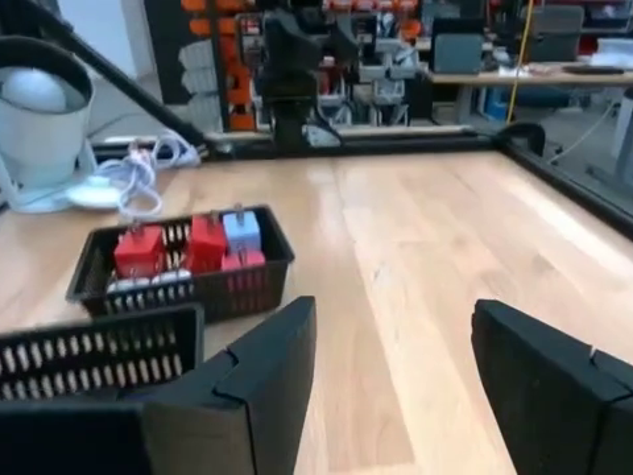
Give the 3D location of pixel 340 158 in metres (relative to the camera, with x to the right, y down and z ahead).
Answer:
(0.042, -0.131, 0.713)

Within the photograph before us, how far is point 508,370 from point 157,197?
534mm

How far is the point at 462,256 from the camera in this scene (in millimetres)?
419

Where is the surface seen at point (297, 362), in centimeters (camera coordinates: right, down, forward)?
(-0.4, 2.4, 8.3)

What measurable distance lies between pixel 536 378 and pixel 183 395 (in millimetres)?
58

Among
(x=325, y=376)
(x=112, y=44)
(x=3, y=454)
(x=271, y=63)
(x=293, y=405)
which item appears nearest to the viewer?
(x=3, y=454)

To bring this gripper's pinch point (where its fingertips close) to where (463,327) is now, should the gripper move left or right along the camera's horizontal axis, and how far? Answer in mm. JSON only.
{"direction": "right", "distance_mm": 95}

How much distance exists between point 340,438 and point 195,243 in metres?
0.181

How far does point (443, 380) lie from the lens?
0.277 metres

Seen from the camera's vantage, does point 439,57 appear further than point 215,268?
Yes

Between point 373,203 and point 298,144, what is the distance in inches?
9.14

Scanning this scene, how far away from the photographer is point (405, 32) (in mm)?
2297

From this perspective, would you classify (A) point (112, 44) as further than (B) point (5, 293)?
Yes

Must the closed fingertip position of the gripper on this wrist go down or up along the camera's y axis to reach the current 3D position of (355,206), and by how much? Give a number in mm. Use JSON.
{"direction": "up", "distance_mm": 58}

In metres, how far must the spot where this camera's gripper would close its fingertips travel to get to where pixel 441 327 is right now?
0.235

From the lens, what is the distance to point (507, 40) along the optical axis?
2953 mm

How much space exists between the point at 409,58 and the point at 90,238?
2.235 metres

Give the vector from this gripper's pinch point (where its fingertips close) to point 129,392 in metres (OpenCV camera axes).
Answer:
(-0.134, 0.077, 0.163)

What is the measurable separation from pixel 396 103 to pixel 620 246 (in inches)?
80.78

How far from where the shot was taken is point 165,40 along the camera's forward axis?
3.640 m

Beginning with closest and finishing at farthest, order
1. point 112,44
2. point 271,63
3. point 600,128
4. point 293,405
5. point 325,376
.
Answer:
point 293,405 → point 325,376 → point 271,63 → point 600,128 → point 112,44

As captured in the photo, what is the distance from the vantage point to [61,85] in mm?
527

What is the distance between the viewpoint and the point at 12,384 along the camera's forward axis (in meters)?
0.264

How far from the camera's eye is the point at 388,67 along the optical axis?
2.231 m

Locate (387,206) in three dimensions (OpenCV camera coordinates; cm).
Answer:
(9.0, -3.9, 53.5)

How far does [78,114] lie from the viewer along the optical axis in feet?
1.686
